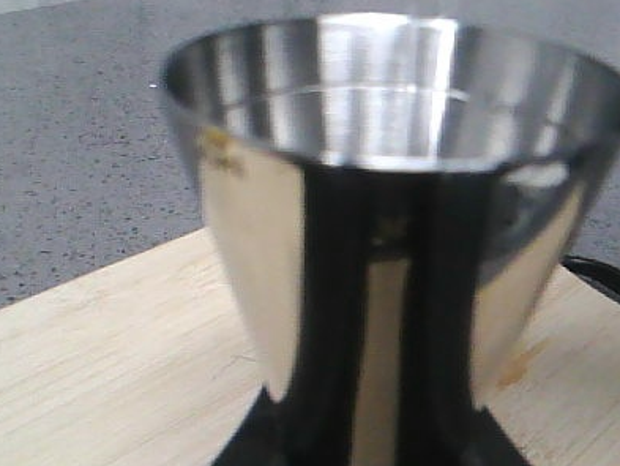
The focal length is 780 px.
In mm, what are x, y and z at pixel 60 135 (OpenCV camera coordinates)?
(-127, -50, 410)

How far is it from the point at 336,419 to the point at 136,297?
0.203m

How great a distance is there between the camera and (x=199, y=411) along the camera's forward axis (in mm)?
231

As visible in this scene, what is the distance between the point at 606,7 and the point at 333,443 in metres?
0.689

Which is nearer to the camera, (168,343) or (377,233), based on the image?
(377,233)

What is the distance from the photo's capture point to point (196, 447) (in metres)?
0.220

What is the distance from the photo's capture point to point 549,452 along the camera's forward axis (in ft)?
0.724

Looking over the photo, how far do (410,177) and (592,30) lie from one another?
62.1cm

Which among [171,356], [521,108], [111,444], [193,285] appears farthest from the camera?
[193,285]

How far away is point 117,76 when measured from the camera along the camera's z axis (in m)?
0.479

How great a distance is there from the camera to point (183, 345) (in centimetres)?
25.4

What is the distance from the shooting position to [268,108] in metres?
0.100

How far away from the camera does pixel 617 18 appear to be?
0.651 metres

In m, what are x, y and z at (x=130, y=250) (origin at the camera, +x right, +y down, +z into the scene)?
(-0.073, 0.007, 0.327)

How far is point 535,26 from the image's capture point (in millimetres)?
620

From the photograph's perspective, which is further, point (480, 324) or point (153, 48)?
point (153, 48)

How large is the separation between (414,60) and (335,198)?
4.6 centimetres

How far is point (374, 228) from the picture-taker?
0.209 ft

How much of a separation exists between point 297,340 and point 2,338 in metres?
0.203

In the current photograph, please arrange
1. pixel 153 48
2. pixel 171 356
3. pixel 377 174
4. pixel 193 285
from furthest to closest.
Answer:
pixel 153 48, pixel 193 285, pixel 171 356, pixel 377 174

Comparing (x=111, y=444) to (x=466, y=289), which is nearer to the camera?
(x=466, y=289)

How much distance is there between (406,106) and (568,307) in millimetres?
198

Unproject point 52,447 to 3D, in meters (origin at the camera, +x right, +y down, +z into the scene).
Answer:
(-0.069, 0.058, 0.219)
